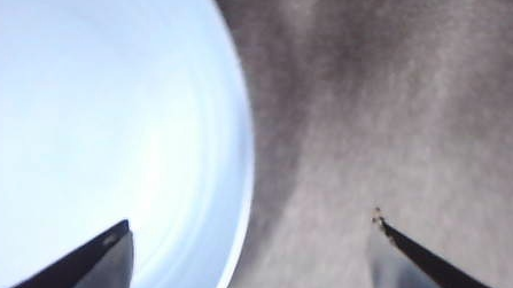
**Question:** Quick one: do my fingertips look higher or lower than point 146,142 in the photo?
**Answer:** Lower.

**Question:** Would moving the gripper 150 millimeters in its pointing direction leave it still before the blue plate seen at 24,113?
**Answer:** Nope.

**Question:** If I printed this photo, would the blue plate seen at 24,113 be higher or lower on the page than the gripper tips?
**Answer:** Higher.

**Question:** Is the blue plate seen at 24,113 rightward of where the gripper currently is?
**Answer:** Nope.

